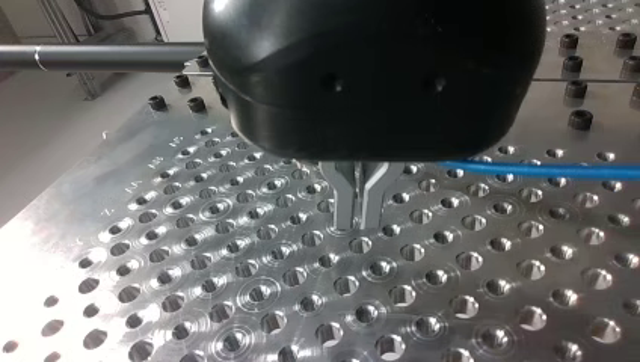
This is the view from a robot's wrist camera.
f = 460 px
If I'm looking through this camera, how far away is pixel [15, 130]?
192.6 cm

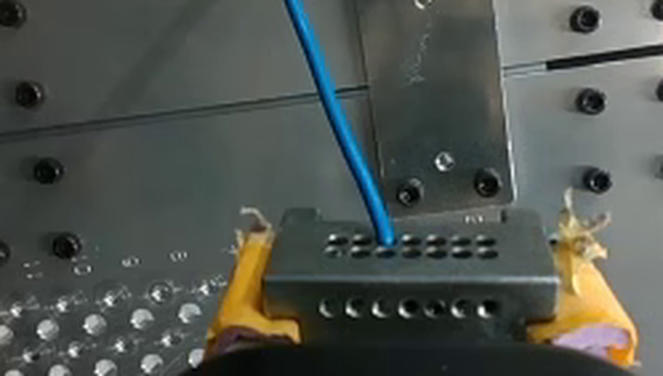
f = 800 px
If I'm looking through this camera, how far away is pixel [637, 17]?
29.1 cm

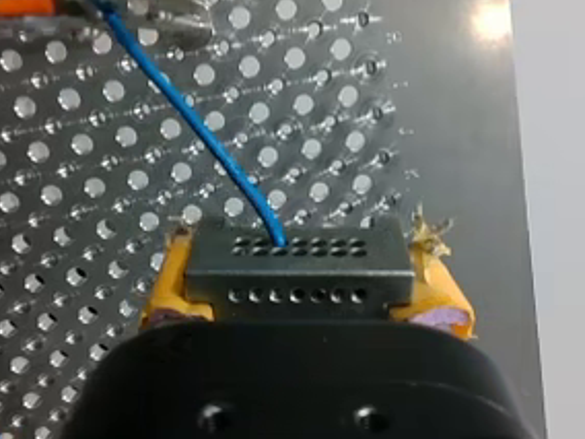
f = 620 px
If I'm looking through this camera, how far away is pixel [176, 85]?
27.7 cm

